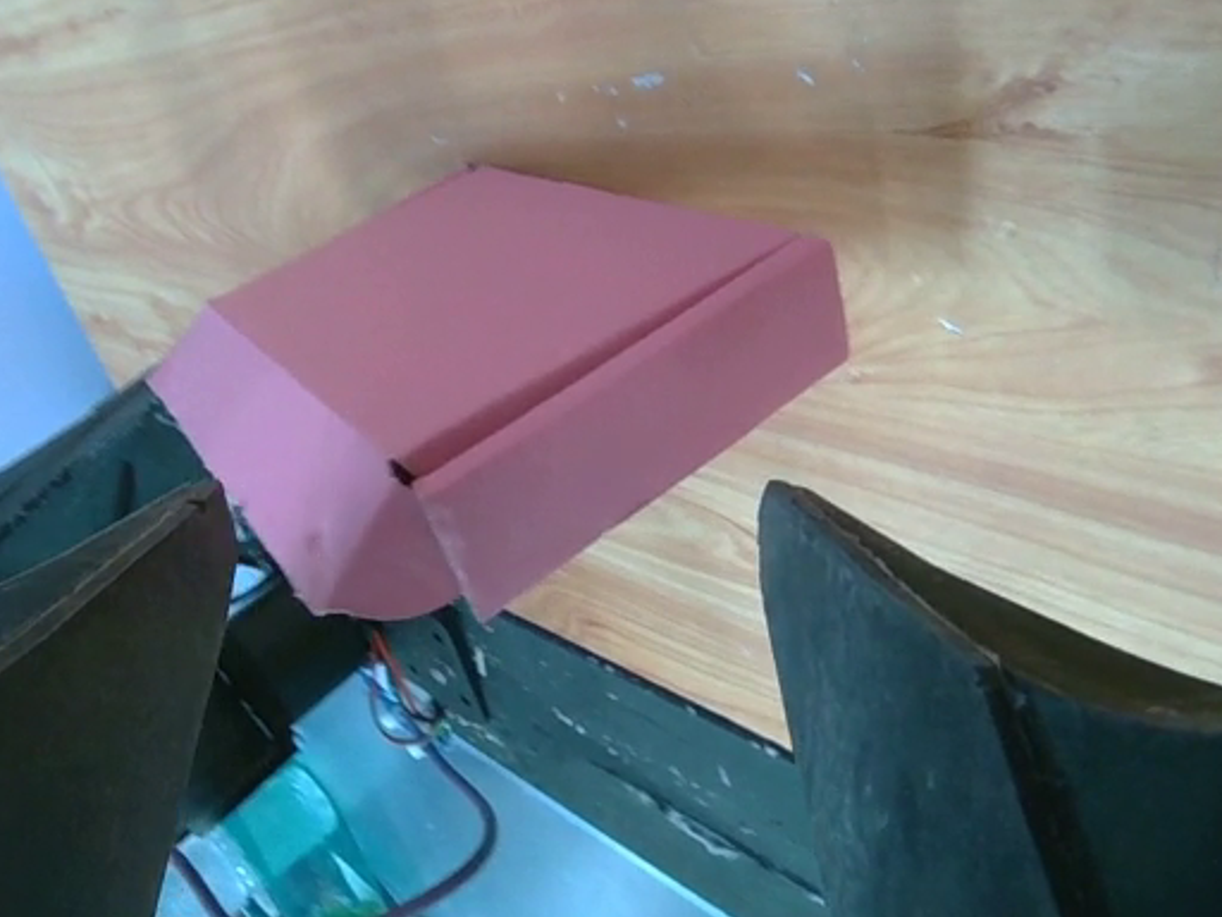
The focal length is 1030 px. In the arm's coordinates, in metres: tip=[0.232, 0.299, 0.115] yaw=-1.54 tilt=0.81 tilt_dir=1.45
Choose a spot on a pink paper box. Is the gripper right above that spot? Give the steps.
Pink paper box: at (480, 373)
Spot straight below the gripper: (483, 488)
Offset right in the picture ≈ -0.016 m
Offset up in the picture ≈ 0.002 m
Picture right, in the arm's axes = (cos(yaw), sin(yaw)) = (cos(-1.54), sin(-1.54)) = (0.031, -1.000)
Picture up, in the arm's axes = (-sin(yaw), cos(yaw)) = (1.000, 0.031)
Move = offset right * picture right + offset up * picture up = -0.016 * (0.031, -1.000) + 0.002 * (1.000, 0.031) = (0.002, 0.016) m
Target = tip + move = (0.232, 0.299) + (0.002, 0.016) = (0.234, 0.315) m
Distance to move = sqrt(0.002^2 + 0.016^2) = 0.016 m
Lined up (within 0.02 m)? 0.016 < 0.02, so yes
